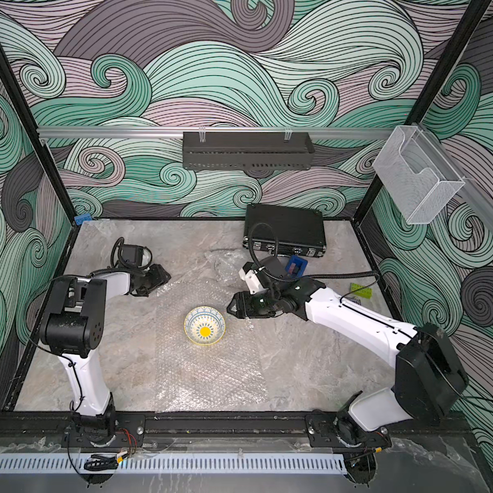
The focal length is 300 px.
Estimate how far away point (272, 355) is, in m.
0.88
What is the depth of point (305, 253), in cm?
108.5
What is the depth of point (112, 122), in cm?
97.5
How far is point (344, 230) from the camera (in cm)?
120.5
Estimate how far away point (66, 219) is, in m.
1.24
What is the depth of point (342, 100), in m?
0.92
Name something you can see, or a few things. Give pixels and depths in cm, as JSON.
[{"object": "black base rail", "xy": [2, 428], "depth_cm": 75.2}, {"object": "blue corner clip", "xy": [79, 220], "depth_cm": 124.4}, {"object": "blue tape dispenser", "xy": [296, 265], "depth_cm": 100.7}]
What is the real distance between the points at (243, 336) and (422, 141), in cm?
78.3
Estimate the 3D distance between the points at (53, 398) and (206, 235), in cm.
72.4
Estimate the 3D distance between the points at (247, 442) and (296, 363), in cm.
25.1
